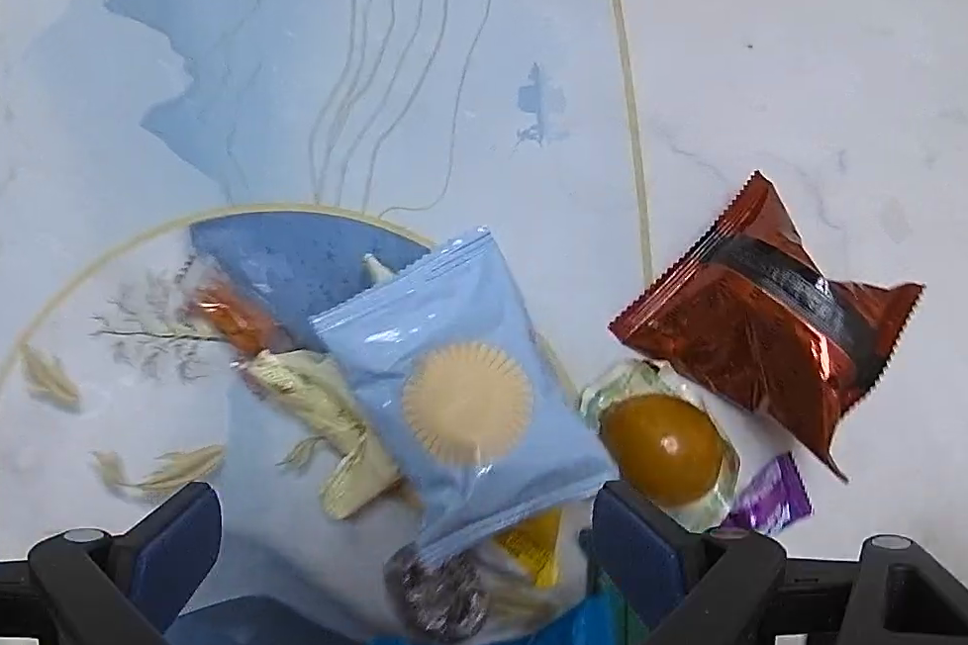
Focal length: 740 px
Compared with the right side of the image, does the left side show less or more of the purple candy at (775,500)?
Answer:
less
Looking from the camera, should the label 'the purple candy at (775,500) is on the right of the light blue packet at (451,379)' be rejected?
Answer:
no
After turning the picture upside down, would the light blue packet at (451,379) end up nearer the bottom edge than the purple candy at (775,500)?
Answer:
yes
